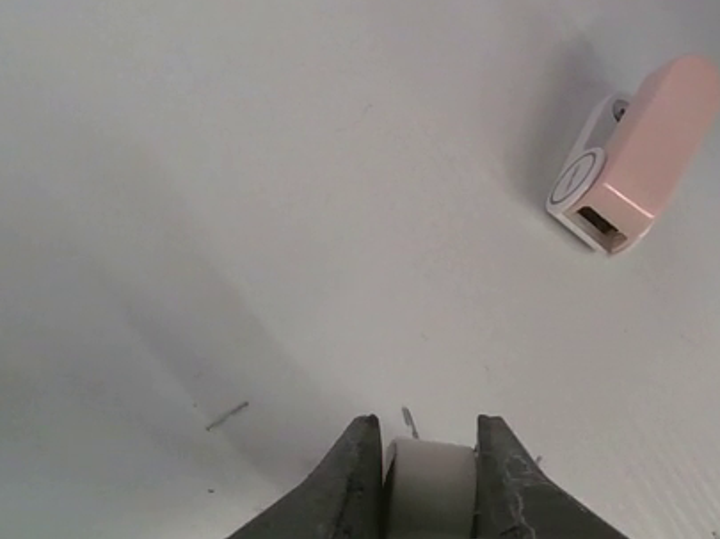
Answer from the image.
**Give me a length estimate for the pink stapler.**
6.5 centimetres

